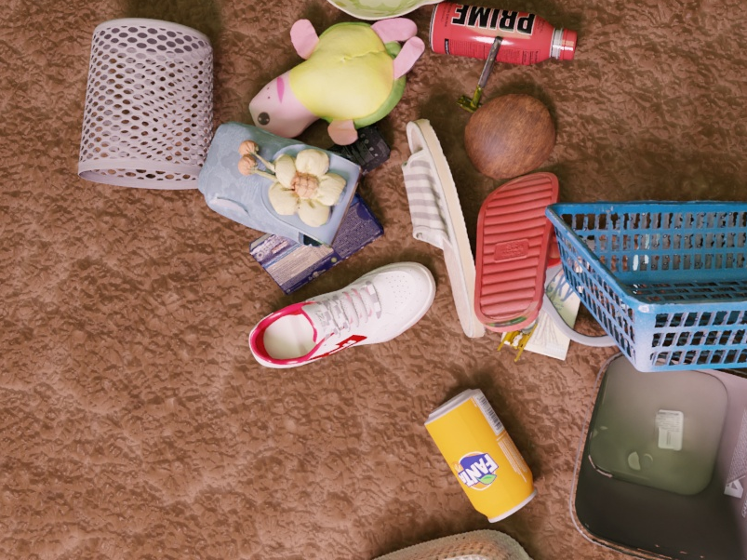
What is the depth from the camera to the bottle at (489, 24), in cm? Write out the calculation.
Edge pixels: (430, 26), (576, 45)
True span across the line of sight: about 18.1 cm
Span in pixels = sqrt((576 - 430)^2 + (45 - 26)^2) = 147 px
Focal length: about 850 px
Distance from the camera = focal length * true span / span in pixels = 850 * 18.1 / 147 = 104.7 cm
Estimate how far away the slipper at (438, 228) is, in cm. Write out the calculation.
Edge pixels: (413, 120), (467, 336)
True span across the line of sight: about 26.6 cm
Span in pixels = sqrt((467 - 413)^2 + (336 - 120)^2) = 223 px
Distance from the camera = focal length * true span / span in pixels = 850 * 26.6 / 223 = 101.4 cm
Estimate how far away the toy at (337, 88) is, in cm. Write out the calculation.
Edge pixels: (255, 125), (414, 22)
True span across the line of sight: about 23.5 cm
Span in pixels = sqrt((414 - 255)^2 + (125 - 22)^2) = 189 px
Distance from the camera = focal length * true span / span in pixels = 850 * 23.5 / 189 = 105.7 cm
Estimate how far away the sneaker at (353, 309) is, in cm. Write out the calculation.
Edge pixels: (254, 357), (435, 281)
True span across the line of sight: about 23.8 cm
Span in pixels = sqrt((435 - 254)^2 + (357 - 281)^2) = 196 px
Distance from the camera = focal length * true span / span in pixels = 850 * 23.8 / 196 = 103.2 cm
